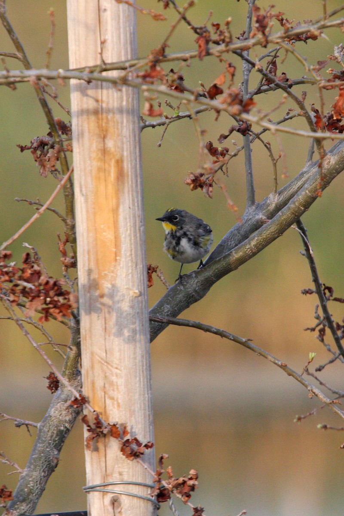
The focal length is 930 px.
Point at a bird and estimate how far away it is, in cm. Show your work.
Location: (185, 237)
Edge pixels: (170, 208), (201, 266)
Size in the image = √((201 - 170)² + (266 - 208)²) = 66 px
Real size ≈ 9.0 cm
Distance = focal length · real size / size in the image = 930 · 9.0 / 66 = 126.8 cm
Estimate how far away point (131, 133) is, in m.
0.62
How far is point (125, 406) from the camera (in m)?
0.62
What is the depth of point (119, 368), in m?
0.62
